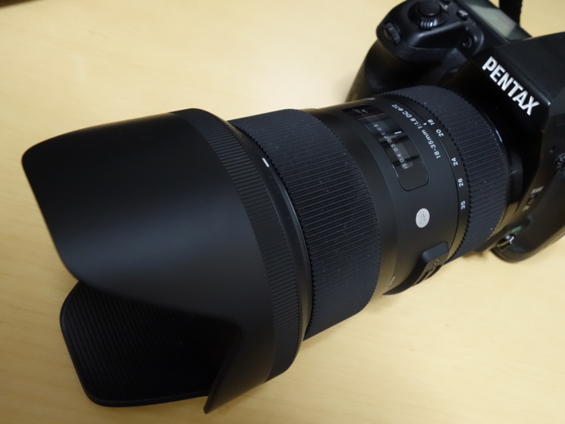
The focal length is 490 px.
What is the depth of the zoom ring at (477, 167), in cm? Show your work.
Edges: (414, 86), (477, 247)
Real span ≈ 7.5 cm
Span in the image = √((477 - 414)² + (247 - 86)²) = 173 px
Depth = focal length × real span / span in the image = 490 × 7.5 / 173 = 21.2 cm
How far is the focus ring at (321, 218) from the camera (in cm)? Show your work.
Edges: (285, 110), (354, 315)
Real span ≈ 7.6 cm
Span in the image = √((354 - 285)² + (315 - 110)²) = 216 px
Depth = focal length × real span / span in the image = 490 × 7.6 / 216 = 17.2 cm
